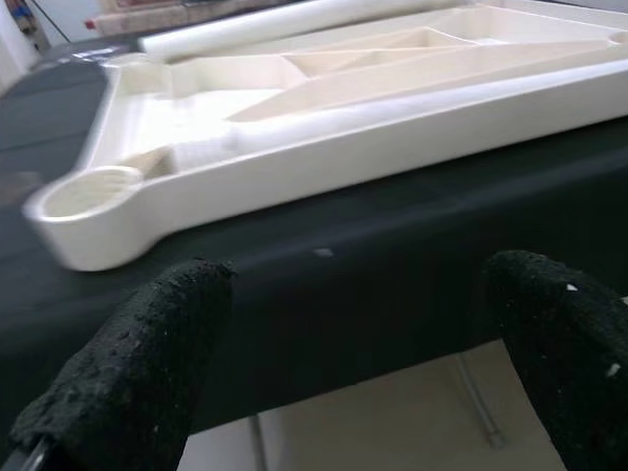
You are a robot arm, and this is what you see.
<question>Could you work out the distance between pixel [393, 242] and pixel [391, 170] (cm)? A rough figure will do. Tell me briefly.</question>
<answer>Pixel [393, 242] and pixel [391, 170] sit about 5cm from each other.</answer>
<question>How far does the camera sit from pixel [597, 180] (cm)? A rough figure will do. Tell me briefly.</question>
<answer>Looking through the camera, pixel [597, 180] is about 25cm away.</answer>
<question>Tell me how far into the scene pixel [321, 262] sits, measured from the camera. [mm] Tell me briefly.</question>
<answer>Pixel [321, 262] has a depth from the camera of 235mm.</answer>
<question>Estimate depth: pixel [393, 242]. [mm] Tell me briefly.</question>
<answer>The distance from the camera to pixel [393, 242] is 239mm.</answer>
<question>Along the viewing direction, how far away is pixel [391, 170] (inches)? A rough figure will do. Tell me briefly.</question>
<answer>Pixel [391, 170] sits 11in from the camera.</answer>
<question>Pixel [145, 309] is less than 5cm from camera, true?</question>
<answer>No.</answer>
